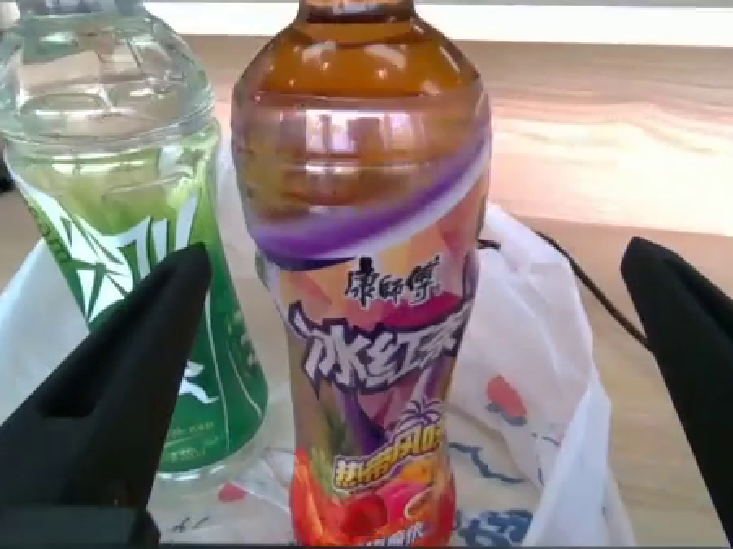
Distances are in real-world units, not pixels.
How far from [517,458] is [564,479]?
5.5cm

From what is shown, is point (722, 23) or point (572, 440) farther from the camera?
point (722, 23)

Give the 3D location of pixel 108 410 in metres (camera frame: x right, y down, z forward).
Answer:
(-0.036, 0.019, 0.076)

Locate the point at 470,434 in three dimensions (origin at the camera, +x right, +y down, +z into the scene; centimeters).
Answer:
(5.1, 7.8, 26.0)

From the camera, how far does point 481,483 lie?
236mm

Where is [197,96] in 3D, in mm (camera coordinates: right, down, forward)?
(-53, -56, 169)

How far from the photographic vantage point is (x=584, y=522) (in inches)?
7.28

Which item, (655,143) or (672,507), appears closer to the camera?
(672,507)

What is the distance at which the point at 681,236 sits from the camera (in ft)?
1.425

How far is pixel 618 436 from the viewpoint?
25.8cm

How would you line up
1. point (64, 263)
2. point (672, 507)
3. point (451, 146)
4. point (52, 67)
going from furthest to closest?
point (672, 507)
point (64, 263)
point (52, 67)
point (451, 146)

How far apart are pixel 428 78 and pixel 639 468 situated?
221 millimetres

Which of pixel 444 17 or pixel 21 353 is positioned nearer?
pixel 21 353

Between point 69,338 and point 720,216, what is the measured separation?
1.533 feet

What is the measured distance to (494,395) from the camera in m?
0.265

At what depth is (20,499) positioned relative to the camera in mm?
62

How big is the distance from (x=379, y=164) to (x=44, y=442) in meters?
0.071

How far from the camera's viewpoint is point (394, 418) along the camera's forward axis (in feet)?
0.488

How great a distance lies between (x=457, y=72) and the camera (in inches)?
4.18

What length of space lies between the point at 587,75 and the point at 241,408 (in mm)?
349

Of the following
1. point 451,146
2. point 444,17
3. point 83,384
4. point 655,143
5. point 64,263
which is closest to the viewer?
point 83,384

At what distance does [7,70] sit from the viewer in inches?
5.86

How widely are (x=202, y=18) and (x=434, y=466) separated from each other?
0.313 meters
